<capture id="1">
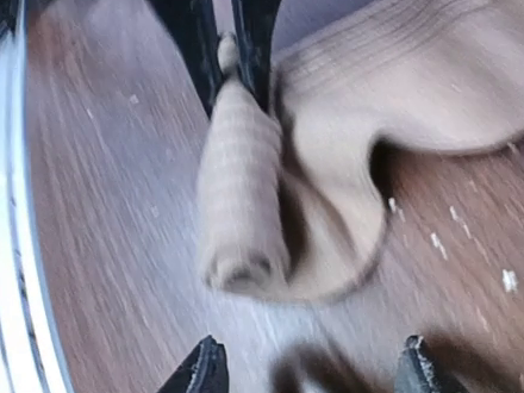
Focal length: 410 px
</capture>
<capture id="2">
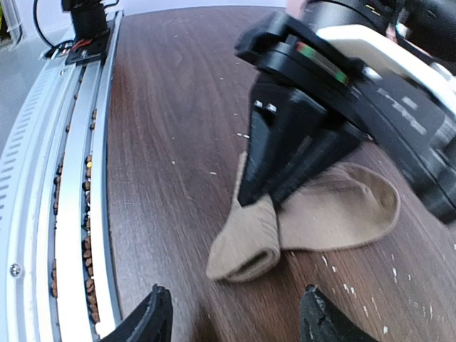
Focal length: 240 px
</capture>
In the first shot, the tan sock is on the right.
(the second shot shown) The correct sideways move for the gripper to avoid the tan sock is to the left.
